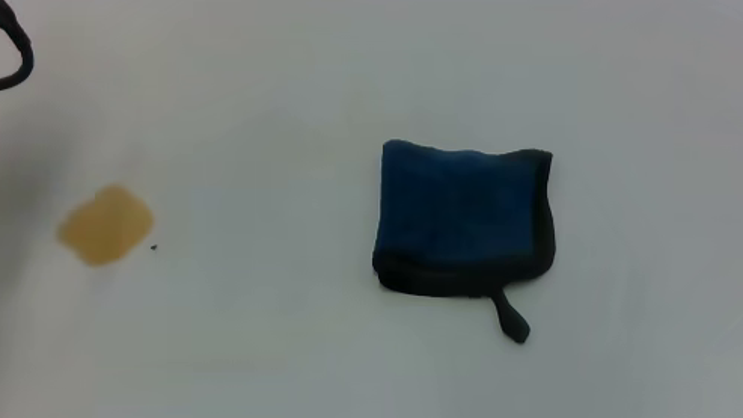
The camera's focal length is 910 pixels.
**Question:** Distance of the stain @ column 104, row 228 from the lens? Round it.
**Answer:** Approx. 24 inches.

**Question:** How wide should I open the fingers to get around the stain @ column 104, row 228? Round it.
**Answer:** Approx. 2 inches.

